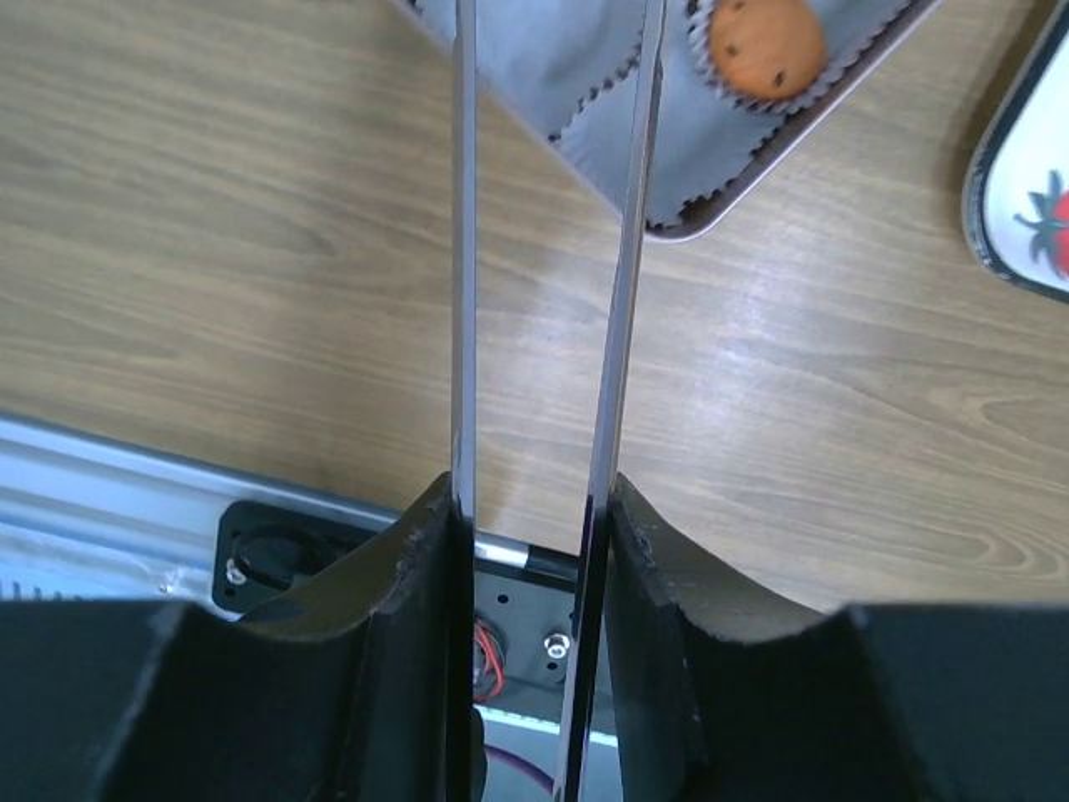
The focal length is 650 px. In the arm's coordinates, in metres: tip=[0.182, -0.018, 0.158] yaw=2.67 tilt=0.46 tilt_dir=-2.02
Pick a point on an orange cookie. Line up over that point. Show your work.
Orange cookie: pixel (765, 45)
Where the gripper would land: (538, 303)
Gap right in the picture ≈ 0.078 m
Gap up in the picture ≈ 0.098 m
Picture right, in the arm's axes = (cos(yaw), sin(yaw)) = (cos(2.67), sin(2.67)) = (-0.891, 0.454)
Picture up, in the arm's axes = (-sin(yaw), cos(yaw)) = (-0.454, -0.891)
Move = gap right × picture right + gap up × picture up = 0.078 × (-0.891, 0.454) + 0.098 × (-0.454, -0.891) = (-0.114, -0.052) m
Target = tip + move = (0.182, -0.018) + (-0.114, -0.052) = (0.068, -0.070) m
Distance to move = √((-0.114)² + (-0.052)²) = 0.125 m
Lined up already (within 0.02 m)? 0.125 ≥ 0.02, so no
